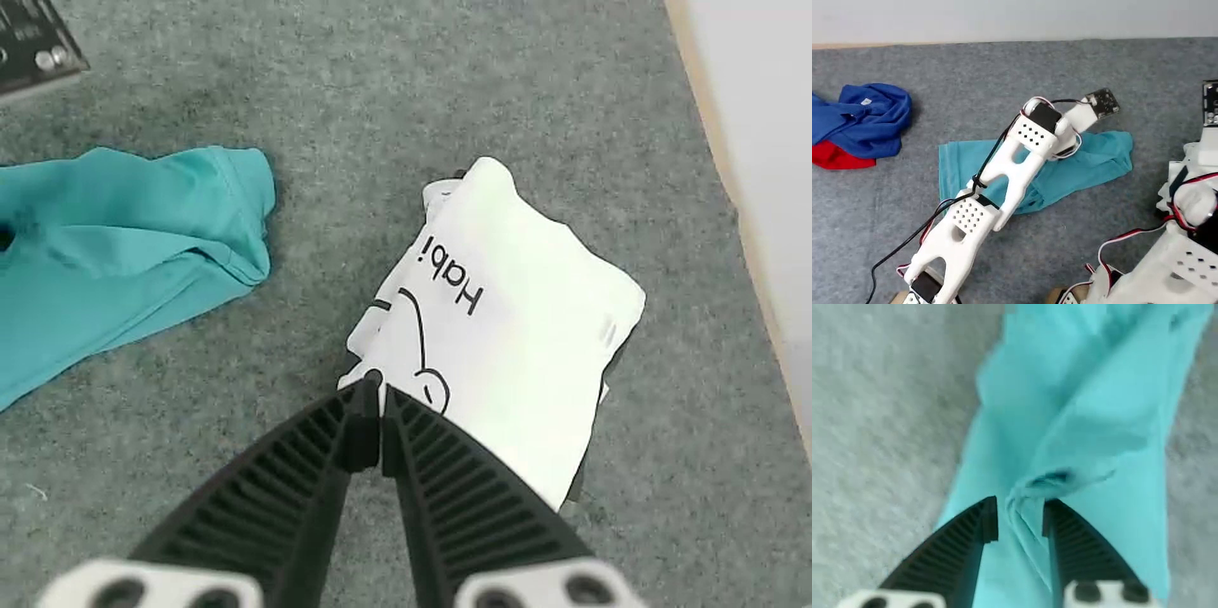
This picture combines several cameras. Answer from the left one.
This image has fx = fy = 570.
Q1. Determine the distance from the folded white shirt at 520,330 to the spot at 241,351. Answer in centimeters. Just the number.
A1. 15.9

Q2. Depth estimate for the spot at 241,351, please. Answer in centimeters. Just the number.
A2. 32.2

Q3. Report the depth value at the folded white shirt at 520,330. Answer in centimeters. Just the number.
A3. 33.2

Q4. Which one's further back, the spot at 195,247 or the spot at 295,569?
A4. spot at 195,247

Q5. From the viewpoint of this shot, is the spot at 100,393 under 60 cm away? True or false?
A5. True

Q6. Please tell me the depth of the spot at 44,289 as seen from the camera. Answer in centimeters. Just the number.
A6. 28.3

